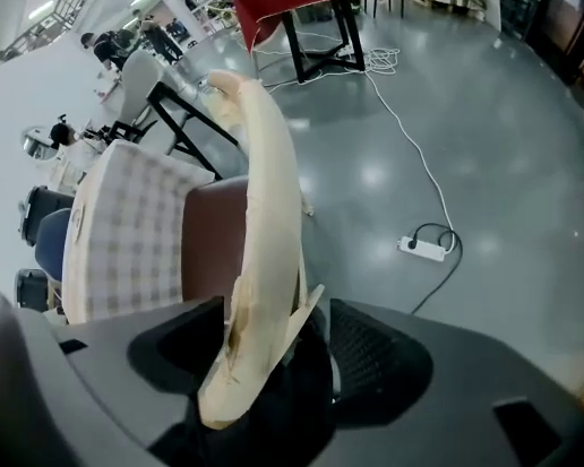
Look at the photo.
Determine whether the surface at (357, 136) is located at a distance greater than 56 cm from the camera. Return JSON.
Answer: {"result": true}
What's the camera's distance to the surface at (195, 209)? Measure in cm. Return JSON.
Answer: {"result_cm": 46.6}
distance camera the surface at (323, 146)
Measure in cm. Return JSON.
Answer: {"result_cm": 83.7}
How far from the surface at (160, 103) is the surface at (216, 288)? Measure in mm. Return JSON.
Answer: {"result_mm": 725}
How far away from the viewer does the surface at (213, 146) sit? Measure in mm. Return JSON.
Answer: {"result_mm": 1078}
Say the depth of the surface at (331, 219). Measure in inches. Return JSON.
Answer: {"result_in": 30.1}
